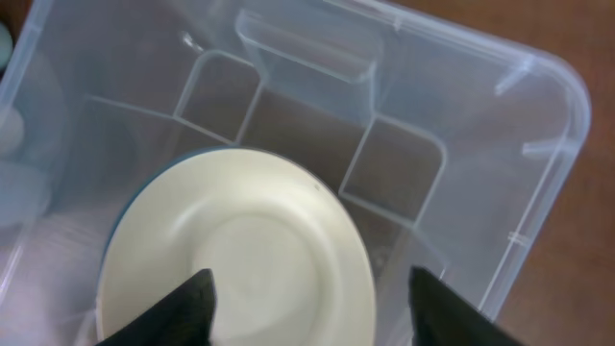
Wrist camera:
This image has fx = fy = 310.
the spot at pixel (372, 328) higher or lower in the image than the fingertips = Lower
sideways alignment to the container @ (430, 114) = Right 9.7 cm
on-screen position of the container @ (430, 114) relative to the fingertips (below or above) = Above
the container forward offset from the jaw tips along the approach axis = 16.9 cm
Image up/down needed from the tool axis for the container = Up
